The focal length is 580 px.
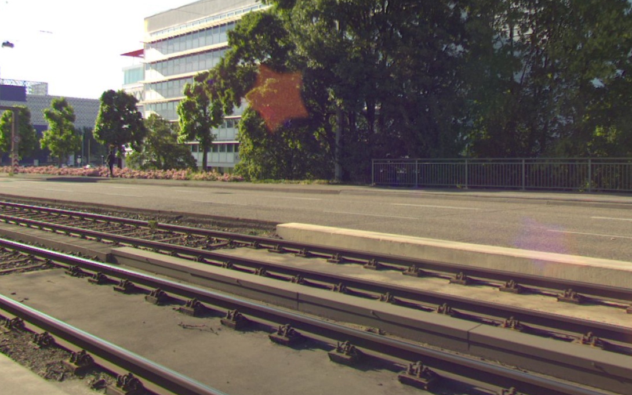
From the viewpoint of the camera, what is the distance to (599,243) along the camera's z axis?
985cm

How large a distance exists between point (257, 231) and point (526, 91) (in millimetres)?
21024

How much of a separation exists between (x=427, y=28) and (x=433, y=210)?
12.0 meters

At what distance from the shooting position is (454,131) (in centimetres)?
2652

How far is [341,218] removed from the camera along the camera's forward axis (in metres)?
14.0

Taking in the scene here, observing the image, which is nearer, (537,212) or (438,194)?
(537,212)

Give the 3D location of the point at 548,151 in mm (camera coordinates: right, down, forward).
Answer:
(10821, -2065, 26531)

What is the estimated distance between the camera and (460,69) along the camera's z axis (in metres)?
27.4

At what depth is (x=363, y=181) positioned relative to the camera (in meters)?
27.8

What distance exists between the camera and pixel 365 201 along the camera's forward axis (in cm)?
2011

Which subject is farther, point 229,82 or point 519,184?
point 229,82

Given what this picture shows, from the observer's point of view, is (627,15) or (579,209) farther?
(627,15)

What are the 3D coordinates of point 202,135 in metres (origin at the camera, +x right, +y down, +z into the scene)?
(-7.21, -3.87, 36.87)

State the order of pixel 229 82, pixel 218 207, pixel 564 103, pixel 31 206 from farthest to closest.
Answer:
pixel 229 82 > pixel 564 103 > pixel 31 206 > pixel 218 207

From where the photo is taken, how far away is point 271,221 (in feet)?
44.1

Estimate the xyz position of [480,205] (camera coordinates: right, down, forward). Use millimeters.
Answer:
(5331, 225, 18688)

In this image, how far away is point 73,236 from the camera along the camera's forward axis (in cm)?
1171

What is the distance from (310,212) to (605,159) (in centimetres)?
1398

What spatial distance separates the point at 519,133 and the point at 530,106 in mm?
2851

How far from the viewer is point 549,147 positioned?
24.7 m

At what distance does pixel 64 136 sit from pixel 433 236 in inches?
2009

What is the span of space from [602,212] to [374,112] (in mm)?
15493

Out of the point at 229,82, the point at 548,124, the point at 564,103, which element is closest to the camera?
the point at 564,103
